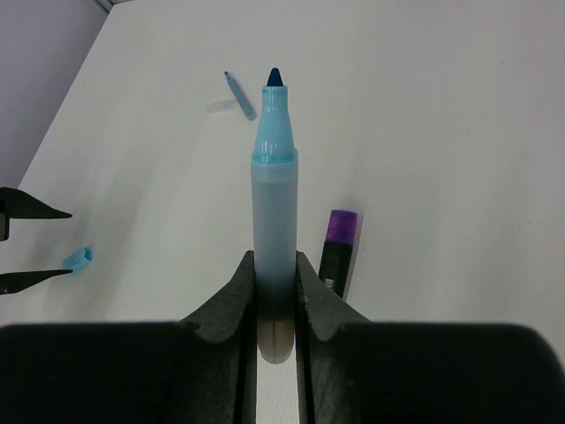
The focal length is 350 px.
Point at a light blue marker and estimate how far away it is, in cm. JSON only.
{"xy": [275, 155], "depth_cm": 9.6}
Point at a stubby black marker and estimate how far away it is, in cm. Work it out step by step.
Position in the image: (340, 236)
Endpoints: (323, 250), (350, 255)
Size in pixels = √((350 − 323)² + (255 − 250)²) = 27 px
Real size ≈ 2.5 cm
Distance = focal length × real size / size in pixels = 350 × 2.5 / 27 = 32.4 cm
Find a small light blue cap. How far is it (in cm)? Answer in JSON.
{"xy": [81, 258], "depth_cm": 45.4}
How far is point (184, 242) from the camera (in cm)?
41.2
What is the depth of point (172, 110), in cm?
51.1
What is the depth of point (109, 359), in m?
0.033
